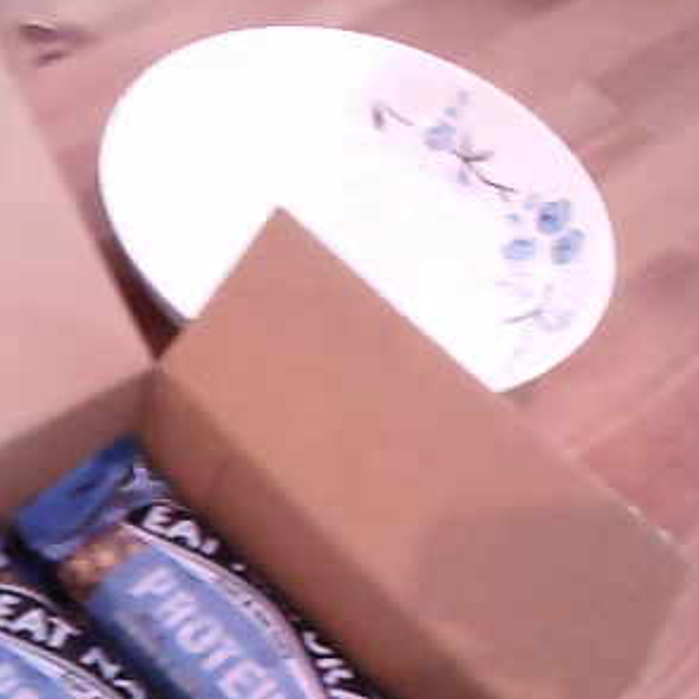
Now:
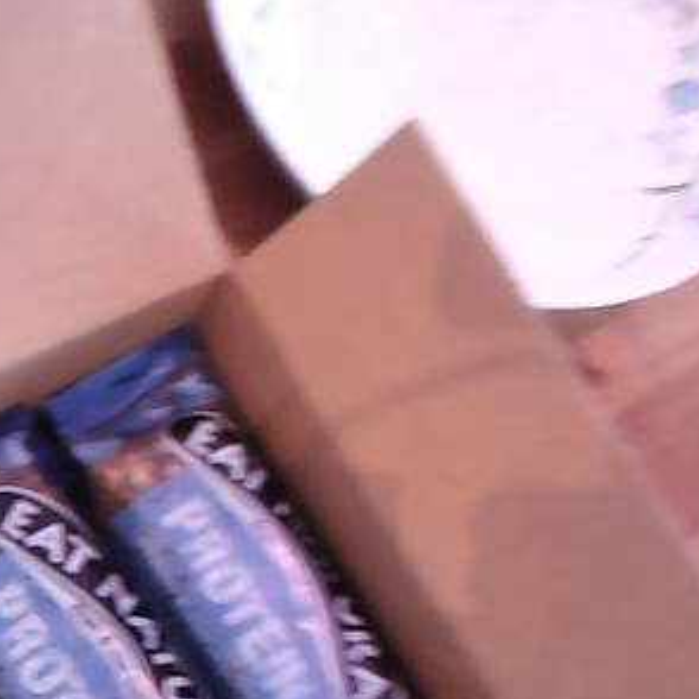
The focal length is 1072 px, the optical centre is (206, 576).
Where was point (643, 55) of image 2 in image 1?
[474, 227]
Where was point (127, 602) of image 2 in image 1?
[111, 669]
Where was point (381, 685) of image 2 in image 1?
out of view
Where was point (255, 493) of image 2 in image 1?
[212, 556]
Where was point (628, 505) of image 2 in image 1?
[531, 457]
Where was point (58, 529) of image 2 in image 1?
[38, 613]
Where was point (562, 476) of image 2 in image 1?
[469, 450]
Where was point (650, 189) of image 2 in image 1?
[509, 319]
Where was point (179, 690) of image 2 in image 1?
out of view
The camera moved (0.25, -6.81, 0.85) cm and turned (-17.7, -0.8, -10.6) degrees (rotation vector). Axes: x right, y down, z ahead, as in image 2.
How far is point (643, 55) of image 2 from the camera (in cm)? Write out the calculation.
In image 1: (474, 227)
Lens distortion: small
Corrected for the turn = (474, 227) rotated by (17.7, 0.8, 10.6) degrees = (638, -124)
Shift in y = -124 − 55 = -179 px
Pixels from centre = -124 − 576 = -700 px
Depth = (focal length × move down − pixels from centre × move ahead) / shift = (1072 × (-6.81) − (-700) × 0.85) / (-179) = (-7300.32 − (-595)) / (-179) = -6705.32 / (-179) = 37.5 cm
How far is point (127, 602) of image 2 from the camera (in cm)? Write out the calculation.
In image 1: (111, 669)
Lens distortion: small
Corrected for the turn = (111, 669) rotated by (17.7, 0.8, 10.6) degrees = (139, 317)
Shift in y = 317 − 602 = -285 px
Pixels from centre = 317 − 576 = -259 px
Depth = (focal length × move down − pixels from centre × move ahead) / shift = (1072 × (-6.81) − (-259) × 0.85) / (-285) = (-7300.32 − (-220.15)) / (-285) = -7080.17 / (-285) = 24.8 cm
